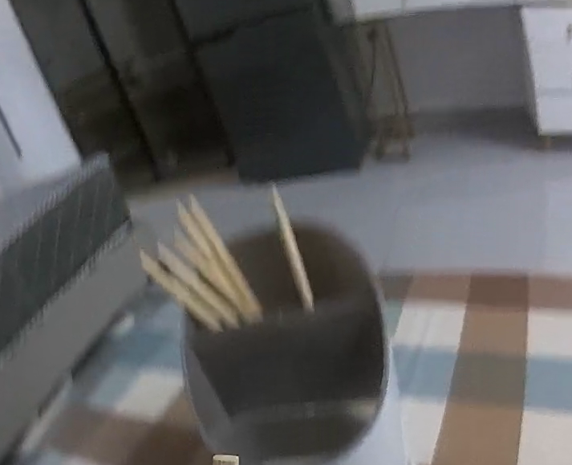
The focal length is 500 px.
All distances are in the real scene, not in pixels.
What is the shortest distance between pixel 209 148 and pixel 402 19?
1045mm

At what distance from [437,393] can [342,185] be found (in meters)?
1.49

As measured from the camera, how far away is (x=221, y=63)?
5.940 feet

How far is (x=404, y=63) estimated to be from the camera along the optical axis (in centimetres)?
214.9

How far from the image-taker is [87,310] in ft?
3.42

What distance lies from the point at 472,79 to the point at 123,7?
1.51 metres

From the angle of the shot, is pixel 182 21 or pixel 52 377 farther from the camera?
pixel 182 21

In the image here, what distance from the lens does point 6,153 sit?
95.95 inches

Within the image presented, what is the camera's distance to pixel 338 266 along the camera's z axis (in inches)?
10.54

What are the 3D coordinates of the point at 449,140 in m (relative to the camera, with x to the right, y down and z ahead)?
(0.687, -0.417, 2.005)

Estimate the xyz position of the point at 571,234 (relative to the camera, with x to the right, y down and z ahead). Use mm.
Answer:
(771, -44, 1190)

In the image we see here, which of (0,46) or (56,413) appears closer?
(56,413)

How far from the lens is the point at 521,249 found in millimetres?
1176

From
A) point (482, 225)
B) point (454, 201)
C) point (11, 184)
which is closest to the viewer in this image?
point (482, 225)

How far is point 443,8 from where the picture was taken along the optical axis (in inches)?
60.39

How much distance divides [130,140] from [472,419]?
2136 mm

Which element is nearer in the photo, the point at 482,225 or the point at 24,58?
the point at 482,225

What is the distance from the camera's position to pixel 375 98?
2.19m

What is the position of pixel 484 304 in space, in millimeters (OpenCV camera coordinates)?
(197, 61, 458)

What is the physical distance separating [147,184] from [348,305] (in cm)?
218.1

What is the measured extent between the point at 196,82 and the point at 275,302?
1.85 m

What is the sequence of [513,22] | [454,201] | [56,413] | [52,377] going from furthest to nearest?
[513,22]
[454,201]
[56,413]
[52,377]

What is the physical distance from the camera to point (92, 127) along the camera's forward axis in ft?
7.29
